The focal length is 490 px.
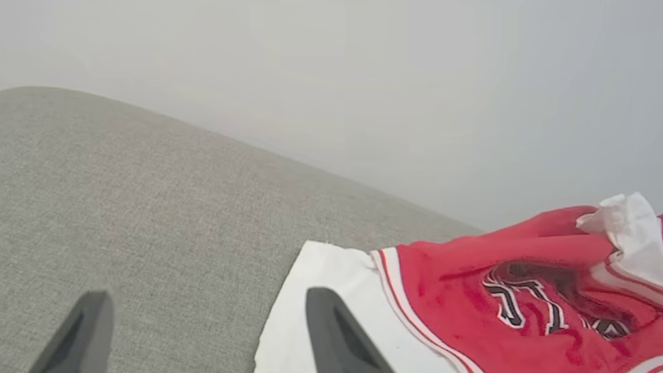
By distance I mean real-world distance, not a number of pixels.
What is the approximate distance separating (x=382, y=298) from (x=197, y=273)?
112mm

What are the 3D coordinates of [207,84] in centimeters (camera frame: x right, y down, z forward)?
(-16.9, -14.3, 67.2)

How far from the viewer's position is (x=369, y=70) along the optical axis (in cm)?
66.5

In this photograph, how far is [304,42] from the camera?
2.127 feet

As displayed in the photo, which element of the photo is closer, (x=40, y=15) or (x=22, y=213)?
(x=22, y=213)

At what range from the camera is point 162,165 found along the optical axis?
37.7cm

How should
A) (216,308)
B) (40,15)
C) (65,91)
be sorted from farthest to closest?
(40,15) > (65,91) > (216,308)

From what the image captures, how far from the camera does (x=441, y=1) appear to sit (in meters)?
0.628

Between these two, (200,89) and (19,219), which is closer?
(19,219)

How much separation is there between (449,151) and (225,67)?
0.320 metres

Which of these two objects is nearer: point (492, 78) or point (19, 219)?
point (19, 219)

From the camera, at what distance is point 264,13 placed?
631 mm

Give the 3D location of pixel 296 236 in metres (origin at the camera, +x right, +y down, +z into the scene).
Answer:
(-0.025, 0.035, 0.348)

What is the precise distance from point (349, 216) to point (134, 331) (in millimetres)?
215

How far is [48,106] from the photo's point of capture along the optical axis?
1.384 feet

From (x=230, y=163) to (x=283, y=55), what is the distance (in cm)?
27.9

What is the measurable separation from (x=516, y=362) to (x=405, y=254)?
0.086 m

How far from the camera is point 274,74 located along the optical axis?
0.666 meters

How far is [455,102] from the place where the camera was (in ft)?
2.248

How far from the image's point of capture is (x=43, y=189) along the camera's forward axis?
29.7cm

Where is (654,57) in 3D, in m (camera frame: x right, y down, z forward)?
(0.366, -0.148, 0.661)

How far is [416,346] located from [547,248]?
140mm

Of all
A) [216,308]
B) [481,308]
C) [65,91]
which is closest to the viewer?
[216,308]
